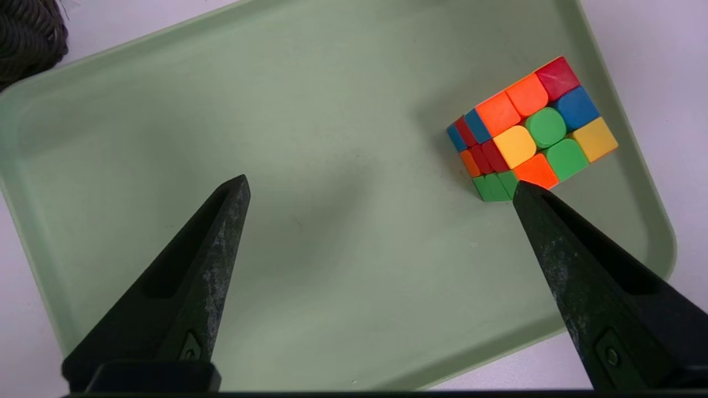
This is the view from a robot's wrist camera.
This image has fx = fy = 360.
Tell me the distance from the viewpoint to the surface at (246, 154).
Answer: About 233mm.
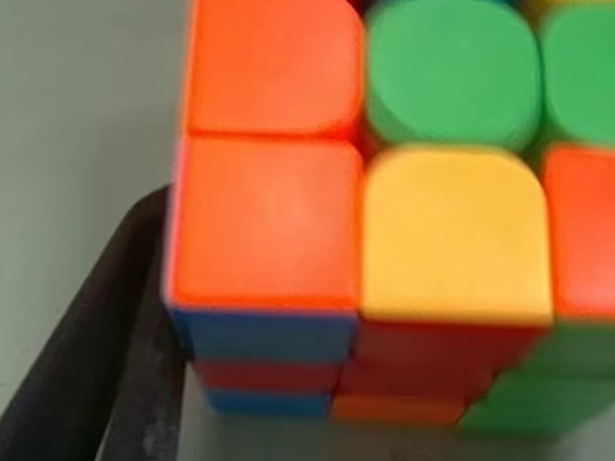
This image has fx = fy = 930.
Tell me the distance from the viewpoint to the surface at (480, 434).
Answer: About 137mm.
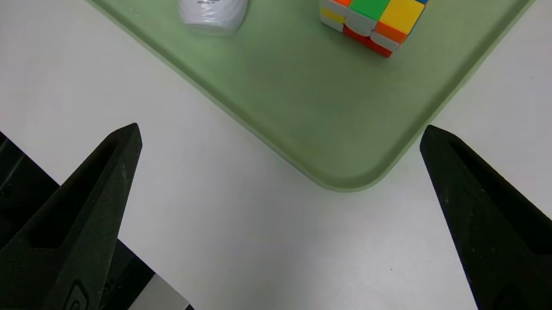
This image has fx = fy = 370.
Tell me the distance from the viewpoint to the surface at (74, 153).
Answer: About 301mm.
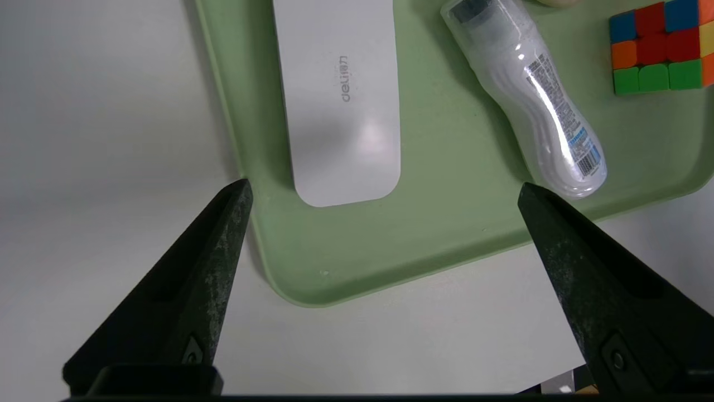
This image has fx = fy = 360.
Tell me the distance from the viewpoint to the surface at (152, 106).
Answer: About 189mm.
